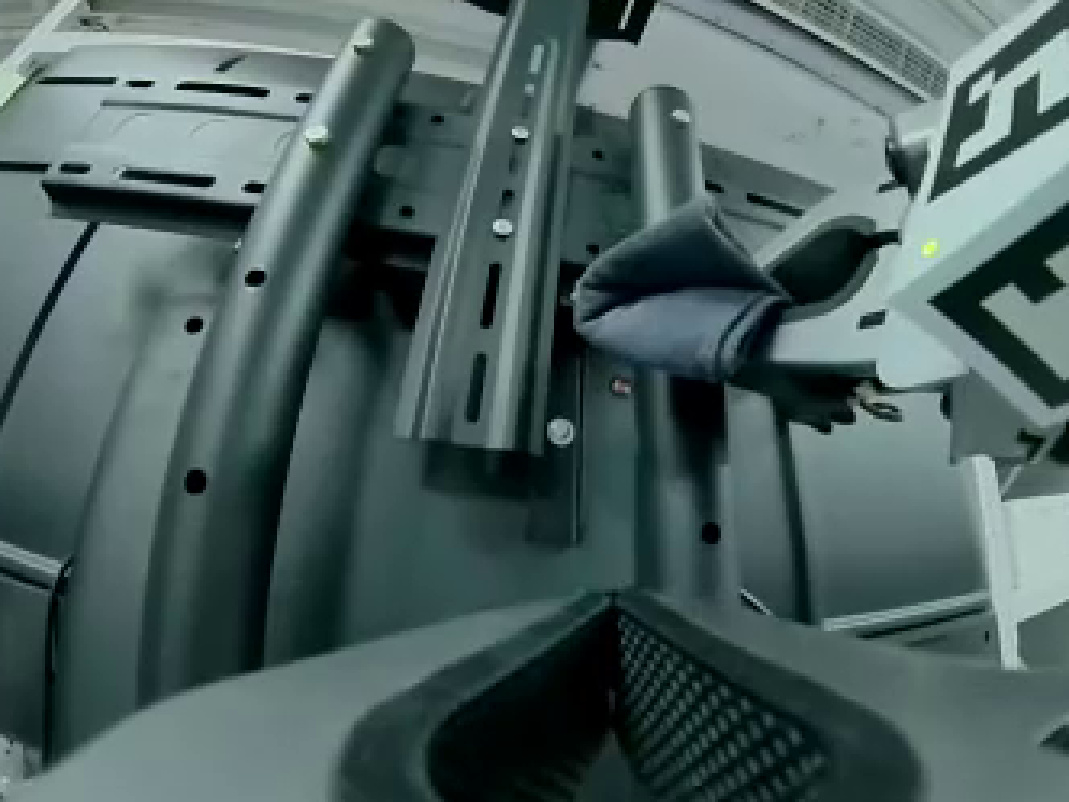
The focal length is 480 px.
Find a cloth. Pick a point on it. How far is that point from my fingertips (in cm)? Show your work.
Where the fingertips would meet: at (633, 577), depth ≈ 11.0 cm
Cloth: at (674, 297), depth ≈ 18.1 cm
Ahead = object depth - fingertip depth = 18.1 - 11.0 = 7.1 cm
Right of the fingertips ≈ 2.0 cm
Down from the fingertips ≈ -7.4 cm
Straight-line distance = sqrt(ahead^2 + right^2 + down^2) = sqrt(7.1^2 + 2.0^2 + (-7.4)^2) = 10.4 cm
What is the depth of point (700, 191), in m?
0.296
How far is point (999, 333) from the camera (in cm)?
9.0
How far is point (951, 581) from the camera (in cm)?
38.5
